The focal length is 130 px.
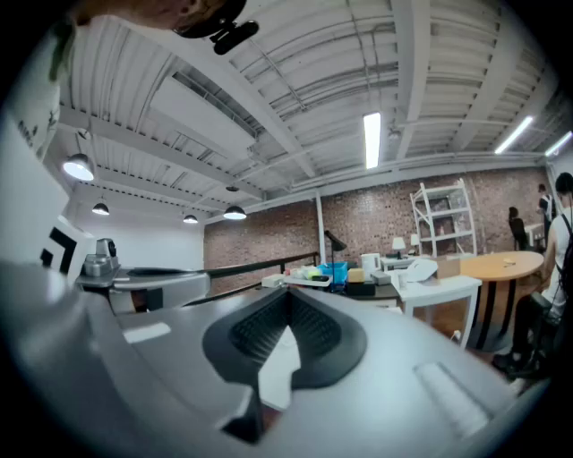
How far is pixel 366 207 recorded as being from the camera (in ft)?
8.951

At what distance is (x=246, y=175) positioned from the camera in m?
2.481

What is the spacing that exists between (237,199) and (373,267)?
189.65 inches

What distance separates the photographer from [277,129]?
5.321 feet

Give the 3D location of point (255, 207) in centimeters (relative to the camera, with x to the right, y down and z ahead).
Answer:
(-109.9, -50.9, 440.2)

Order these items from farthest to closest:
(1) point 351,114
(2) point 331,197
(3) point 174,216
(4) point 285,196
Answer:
(3) point 174,216 → (4) point 285,196 → (2) point 331,197 → (1) point 351,114

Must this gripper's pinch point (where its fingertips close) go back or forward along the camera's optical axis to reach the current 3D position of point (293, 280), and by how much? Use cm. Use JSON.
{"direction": "forward", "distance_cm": 93.0}

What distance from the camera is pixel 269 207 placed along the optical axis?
4094 mm

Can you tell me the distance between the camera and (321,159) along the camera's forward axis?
107.40 inches

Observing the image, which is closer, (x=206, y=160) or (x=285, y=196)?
(x=206, y=160)

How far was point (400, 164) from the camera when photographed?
2089 mm

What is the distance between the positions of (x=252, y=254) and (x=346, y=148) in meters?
3.885

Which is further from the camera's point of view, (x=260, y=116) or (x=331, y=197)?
(x=331, y=197)

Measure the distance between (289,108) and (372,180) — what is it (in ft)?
7.502

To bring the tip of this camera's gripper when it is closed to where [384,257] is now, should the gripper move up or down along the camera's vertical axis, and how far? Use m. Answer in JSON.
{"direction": "down", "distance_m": 0.584}

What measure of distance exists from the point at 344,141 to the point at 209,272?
9.150ft

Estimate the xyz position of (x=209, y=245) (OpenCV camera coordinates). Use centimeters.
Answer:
(-358.4, 102.3, 559.1)

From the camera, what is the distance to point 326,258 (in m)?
3.023

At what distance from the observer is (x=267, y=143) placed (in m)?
2.198

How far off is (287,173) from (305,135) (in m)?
1.239

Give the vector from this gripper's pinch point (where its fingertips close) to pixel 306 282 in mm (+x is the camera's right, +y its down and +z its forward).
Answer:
(146, 402, 874)

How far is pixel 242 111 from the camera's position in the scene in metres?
1.493

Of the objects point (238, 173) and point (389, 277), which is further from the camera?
point (238, 173)

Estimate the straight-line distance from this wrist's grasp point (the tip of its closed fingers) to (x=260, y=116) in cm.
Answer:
190.2

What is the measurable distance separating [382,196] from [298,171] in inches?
79.41

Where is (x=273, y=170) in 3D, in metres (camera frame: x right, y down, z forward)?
(-0.320, -1.126, 2.747)

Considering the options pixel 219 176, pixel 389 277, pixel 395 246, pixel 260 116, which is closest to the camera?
pixel 389 277
